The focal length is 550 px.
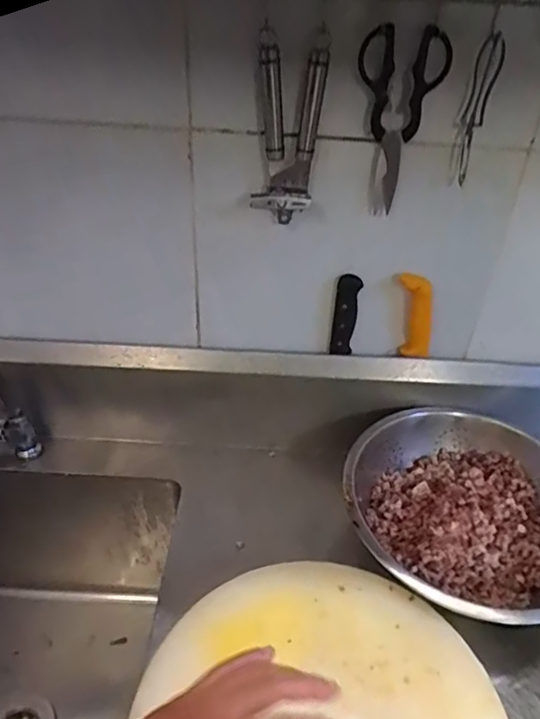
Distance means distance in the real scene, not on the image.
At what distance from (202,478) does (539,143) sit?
0.677 m

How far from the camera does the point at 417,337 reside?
77.8 cm

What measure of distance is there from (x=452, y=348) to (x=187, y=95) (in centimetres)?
50.6

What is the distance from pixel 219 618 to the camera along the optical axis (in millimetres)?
599

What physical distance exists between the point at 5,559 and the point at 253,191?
84.2 centimetres

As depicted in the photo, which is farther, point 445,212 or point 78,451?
point 78,451

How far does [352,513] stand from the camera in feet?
2.232

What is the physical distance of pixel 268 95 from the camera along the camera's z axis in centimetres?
56.4

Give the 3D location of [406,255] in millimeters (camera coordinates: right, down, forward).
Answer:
(182, -138, 738)

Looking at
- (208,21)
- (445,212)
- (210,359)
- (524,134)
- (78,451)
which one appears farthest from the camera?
(78,451)

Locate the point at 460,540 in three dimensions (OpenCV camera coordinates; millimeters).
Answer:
(246, 235, 701)

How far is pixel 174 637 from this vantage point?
58.1 cm

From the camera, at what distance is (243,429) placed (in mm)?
914

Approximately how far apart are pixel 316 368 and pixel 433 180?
31.0 centimetres

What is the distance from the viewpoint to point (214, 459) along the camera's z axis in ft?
3.063

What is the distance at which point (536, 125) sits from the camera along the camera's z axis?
24.50 inches

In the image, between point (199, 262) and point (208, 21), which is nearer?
point (208, 21)

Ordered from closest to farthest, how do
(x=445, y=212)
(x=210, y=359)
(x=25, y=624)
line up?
(x=445, y=212)
(x=210, y=359)
(x=25, y=624)

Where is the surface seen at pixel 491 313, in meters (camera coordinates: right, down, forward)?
(0.319, -0.065, 0.791)

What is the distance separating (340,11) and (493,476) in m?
0.624

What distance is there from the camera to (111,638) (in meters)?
1.035

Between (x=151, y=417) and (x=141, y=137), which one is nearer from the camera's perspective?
(x=141, y=137)

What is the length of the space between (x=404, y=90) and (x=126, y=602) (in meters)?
0.999
